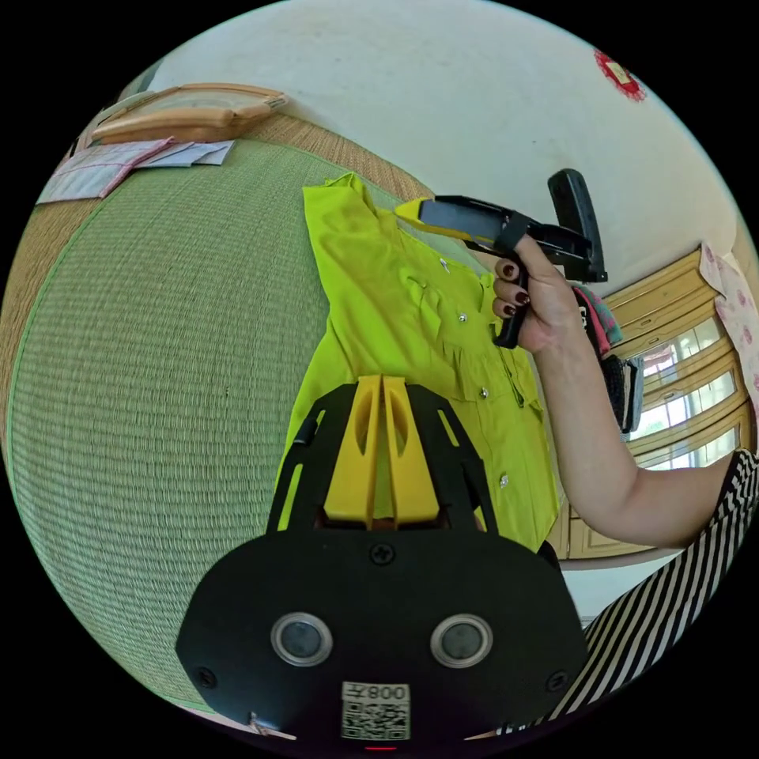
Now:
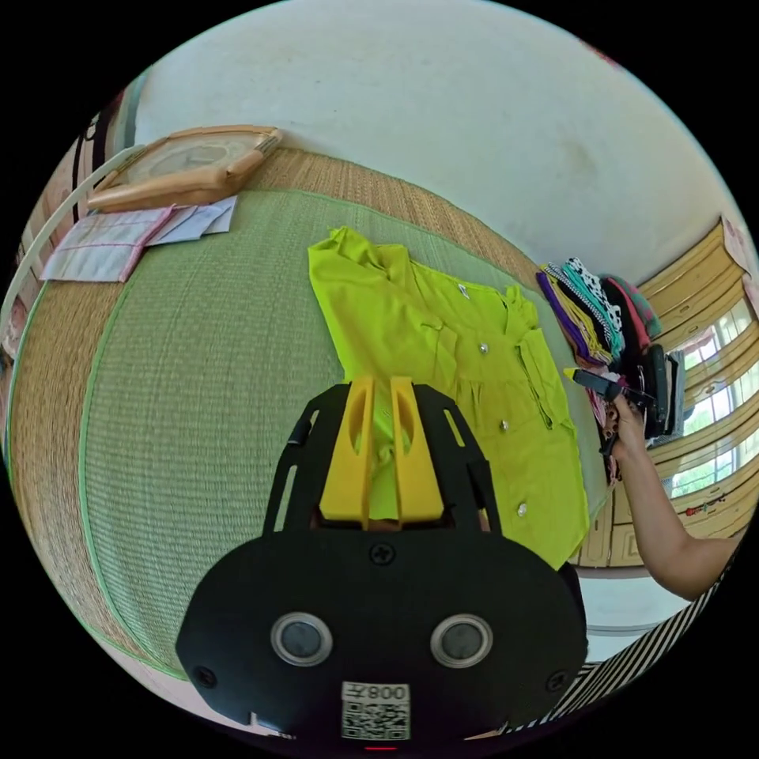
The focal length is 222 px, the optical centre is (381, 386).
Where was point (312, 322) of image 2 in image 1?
[296, 252]
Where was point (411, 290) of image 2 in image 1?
[399, 246]
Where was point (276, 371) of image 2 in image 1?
[249, 289]
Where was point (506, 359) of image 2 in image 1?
[482, 334]
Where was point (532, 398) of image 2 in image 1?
[505, 376]
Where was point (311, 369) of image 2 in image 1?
[290, 295]
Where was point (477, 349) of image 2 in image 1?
[457, 317]
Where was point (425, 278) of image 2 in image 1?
[410, 244]
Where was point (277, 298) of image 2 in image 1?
[261, 224]
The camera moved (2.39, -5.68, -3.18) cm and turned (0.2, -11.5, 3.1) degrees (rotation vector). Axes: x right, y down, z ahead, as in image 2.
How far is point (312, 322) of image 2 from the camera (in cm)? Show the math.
Same point in image 1: (296, 252)
Lens distortion: too large to triangulate
Estimated depth ≈ 23.2 cm
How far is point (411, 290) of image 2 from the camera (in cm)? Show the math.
Same point in image 1: (399, 246)
Lens distortion: too large to triangulate
Estimated depth ≈ 29.8 cm
